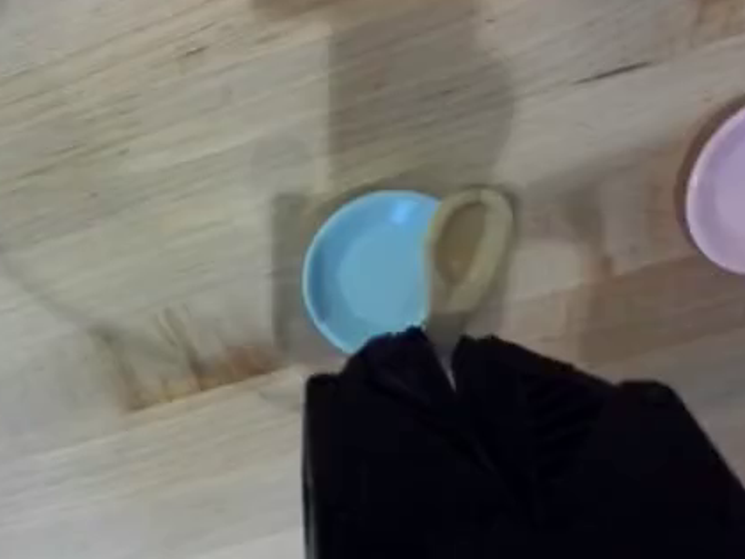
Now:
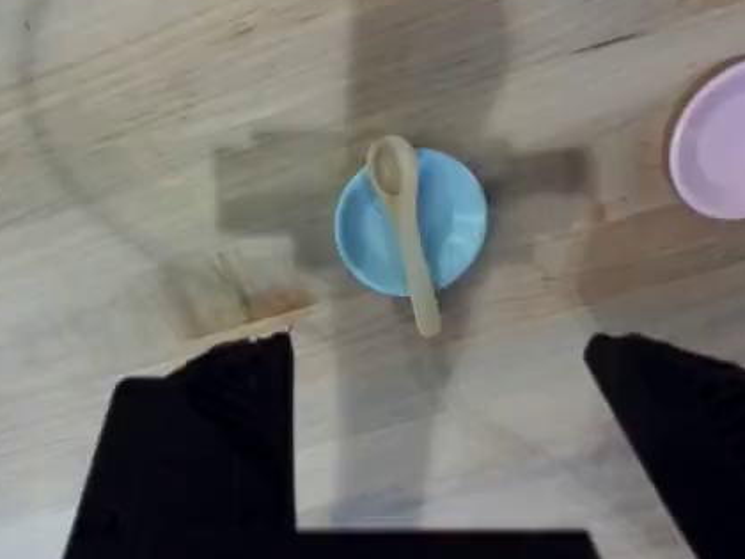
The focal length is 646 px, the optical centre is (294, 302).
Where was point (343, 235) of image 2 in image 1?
[312, 289]
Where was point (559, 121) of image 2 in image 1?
[560, 161]
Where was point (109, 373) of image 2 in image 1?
[32, 452]
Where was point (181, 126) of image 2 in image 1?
[120, 161]
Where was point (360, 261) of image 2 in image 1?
[332, 320]
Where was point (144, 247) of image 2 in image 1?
[75, 303]
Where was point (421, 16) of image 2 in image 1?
[402, 38]
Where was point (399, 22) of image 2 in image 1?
[378, 44]
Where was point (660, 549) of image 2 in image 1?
out of view
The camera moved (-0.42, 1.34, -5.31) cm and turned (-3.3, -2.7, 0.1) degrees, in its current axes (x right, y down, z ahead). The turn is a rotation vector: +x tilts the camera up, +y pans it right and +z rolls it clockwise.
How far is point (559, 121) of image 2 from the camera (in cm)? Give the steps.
Match in image 1: (560, 161)
Lens distortion: small
Corrected for the turn = (560, 161) rotated by (3.3, 2.7, -0.1) degrees = (600, 118)
Parallax in x = 600 - 559 = 41 px
Pixels from centre = 600 - 294 = 306 px
Depth = (focal length * move right - pixels from centre * move ahead) / parallax = (646 * (-0.42) - 306 * (-5.31)) / 41 = (-271.32 - (-1624.86)) / 41 = 1353.54 / 41 = 33.0 cm
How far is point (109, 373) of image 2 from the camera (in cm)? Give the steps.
Match in image 1: (32, 452)
Lens distortion: small
Corrected for the turn = (32, 452) rotated by (3.3, 2.7, -0.1) degrees = (70, 411)
Parallax in x = 70 - 109 = -39 px
Pixels from centre = 70 - 294 = -224 px
Depth = (focal length * move right - pixels from centre * move ahead) / parallax = (646 * (-0.42) - (-224) * (-5.31)) / (-39) = (-271.32 - 1189.44) / (-39) = -1460.76 / (-39) = 37.5 cm
